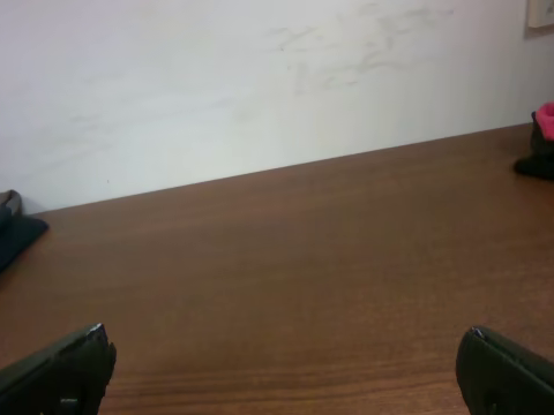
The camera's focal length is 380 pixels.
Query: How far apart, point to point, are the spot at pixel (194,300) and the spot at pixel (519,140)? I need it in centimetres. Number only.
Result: 49.8
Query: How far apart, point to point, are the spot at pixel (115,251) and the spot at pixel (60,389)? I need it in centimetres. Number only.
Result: 46.0
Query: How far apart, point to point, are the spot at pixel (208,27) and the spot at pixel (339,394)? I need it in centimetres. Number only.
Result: 49.3
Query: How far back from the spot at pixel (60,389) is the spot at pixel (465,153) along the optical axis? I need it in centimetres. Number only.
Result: 45.5
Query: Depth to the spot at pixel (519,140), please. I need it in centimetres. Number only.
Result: 53.0
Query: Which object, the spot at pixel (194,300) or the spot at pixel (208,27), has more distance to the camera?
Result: spot at pixel (208,27)
